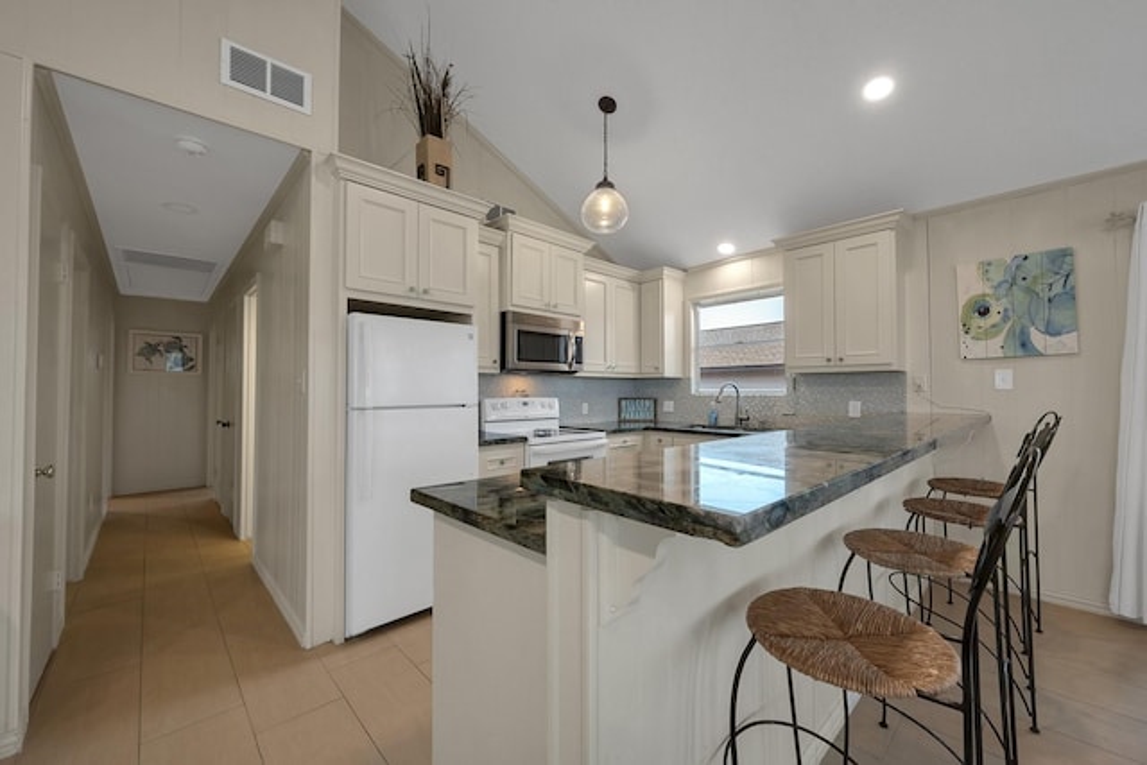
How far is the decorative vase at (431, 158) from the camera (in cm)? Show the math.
Edges: (433, 135), (433, 184)
True size ≈ 29.1 cm
Size in pixels = 184 - 135 = 49 px
Focal length ≈ 490 px
Depth = focal length * true size / size in pixels = 490 * 29.1 / 49 = 291.0 cm
